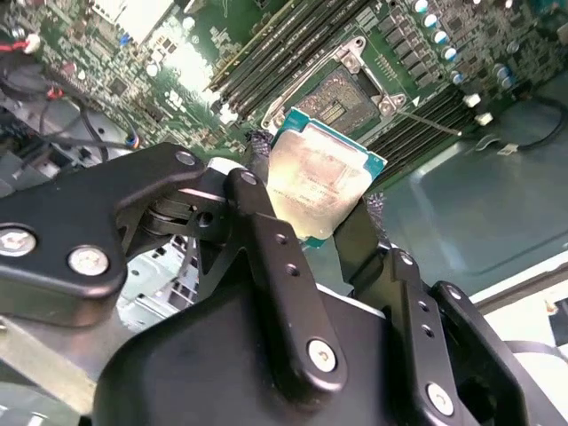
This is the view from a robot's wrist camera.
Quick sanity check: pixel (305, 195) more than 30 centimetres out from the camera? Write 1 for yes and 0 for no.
0
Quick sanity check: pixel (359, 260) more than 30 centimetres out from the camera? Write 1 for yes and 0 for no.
0
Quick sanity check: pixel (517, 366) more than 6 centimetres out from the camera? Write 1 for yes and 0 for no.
1
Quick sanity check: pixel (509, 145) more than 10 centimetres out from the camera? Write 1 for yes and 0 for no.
1
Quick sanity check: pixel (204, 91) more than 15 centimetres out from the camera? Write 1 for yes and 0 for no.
1
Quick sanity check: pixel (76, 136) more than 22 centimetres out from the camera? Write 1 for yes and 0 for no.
1
